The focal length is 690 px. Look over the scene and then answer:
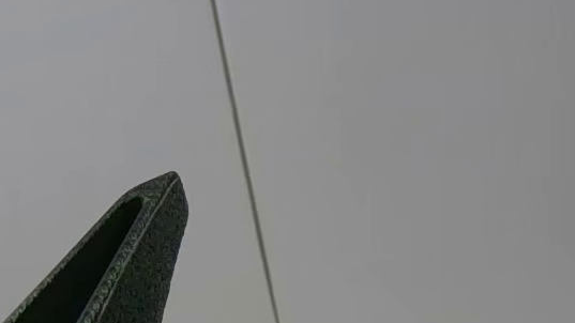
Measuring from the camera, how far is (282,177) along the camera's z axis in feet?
2.25

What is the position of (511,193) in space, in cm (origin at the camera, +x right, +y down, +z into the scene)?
(25.2, 3.5, 75.0)

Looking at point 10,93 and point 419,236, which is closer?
point 10,93

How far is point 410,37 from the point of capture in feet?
2.25

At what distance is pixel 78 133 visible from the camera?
0.64 meters

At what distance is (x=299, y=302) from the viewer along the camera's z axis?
721mm

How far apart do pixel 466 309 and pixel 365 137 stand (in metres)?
0.24

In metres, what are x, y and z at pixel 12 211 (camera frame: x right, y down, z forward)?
(-0.233, 0.045, 0.642)

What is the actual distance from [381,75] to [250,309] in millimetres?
272

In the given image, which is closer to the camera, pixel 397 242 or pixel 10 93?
pixel 10 93

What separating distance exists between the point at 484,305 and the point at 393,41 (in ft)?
1.07

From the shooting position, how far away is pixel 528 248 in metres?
0.77

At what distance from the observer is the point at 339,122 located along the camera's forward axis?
688 millimetres

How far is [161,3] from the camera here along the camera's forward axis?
2.067 ft

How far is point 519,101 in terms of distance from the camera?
72.7 centimetres

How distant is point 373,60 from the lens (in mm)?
681

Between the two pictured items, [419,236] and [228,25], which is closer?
[228,25]

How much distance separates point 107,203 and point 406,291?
1.054 feet

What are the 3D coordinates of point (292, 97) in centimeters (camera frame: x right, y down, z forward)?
(0.8, -6.0, 67.3)

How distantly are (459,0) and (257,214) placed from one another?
294 millimetres

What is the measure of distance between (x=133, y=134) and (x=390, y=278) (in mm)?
302
